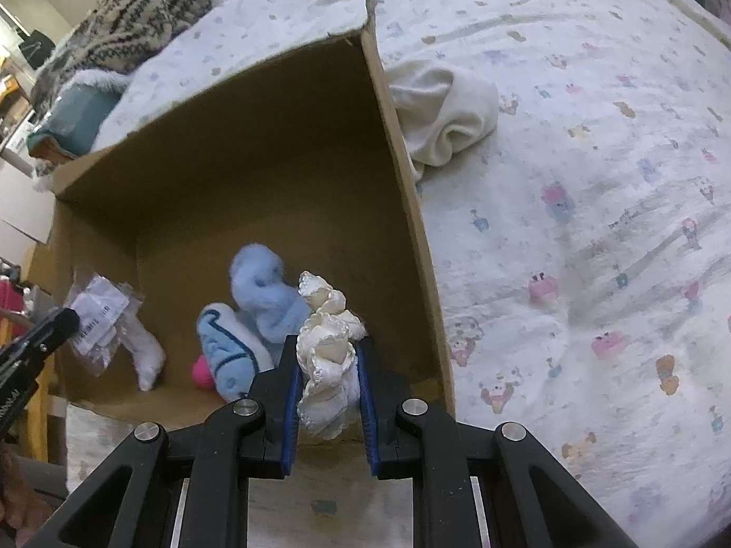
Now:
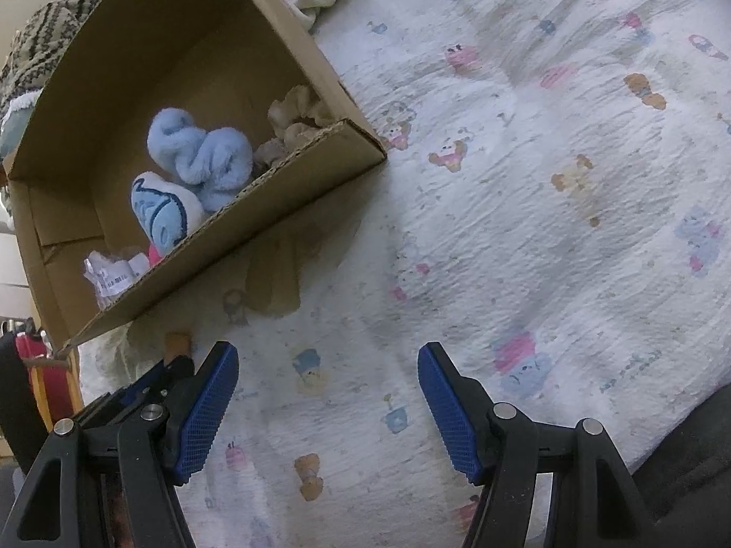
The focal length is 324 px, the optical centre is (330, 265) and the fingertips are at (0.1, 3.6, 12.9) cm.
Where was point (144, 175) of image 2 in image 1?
[218, 307]
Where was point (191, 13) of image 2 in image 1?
[310, 128]
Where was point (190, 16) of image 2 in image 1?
[307, 130]
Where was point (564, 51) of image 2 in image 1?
[626, 309]
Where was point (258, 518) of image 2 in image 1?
out of view
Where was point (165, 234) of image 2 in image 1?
[232, 383]
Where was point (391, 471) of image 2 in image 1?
out of view
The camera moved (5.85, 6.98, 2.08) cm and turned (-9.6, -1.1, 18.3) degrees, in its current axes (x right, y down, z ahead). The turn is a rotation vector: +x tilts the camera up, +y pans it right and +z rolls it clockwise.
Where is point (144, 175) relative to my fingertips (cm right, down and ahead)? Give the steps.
Same point in image 1: (218, 307)
Lens distortion: too large to triangulate
Depth by eye ≈ 17.1 cm
Right of the camera ≈ -11.6 cm
Down from the camera ≈ -5.6 cm
From the fingertips = (right, down, depth) − fingertips = (-11.6, -5.6, 17.1) − (0.1, 3.6, 12.9) = (-11.7, -9.2, 4.2) cm
If I closed now, would that point be between the fingertips? no
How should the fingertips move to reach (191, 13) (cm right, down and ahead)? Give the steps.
Same point in image 1: (310, 128)
Lens distortion: too large to triangulate
Depth by eye ≈ 17.2 cm
Right of the camera ≈ -10.5 cm
Down from the camera ≈ -19.0 cm
From the fingertips = (right, down, depth) − fingertips = (-10.5, -19.0, 17.2) − (0.1, 3.6, 12.9) = (-10.6, -22.6, 4.3) cm
If I closed now, would that point be between the fingertips? no
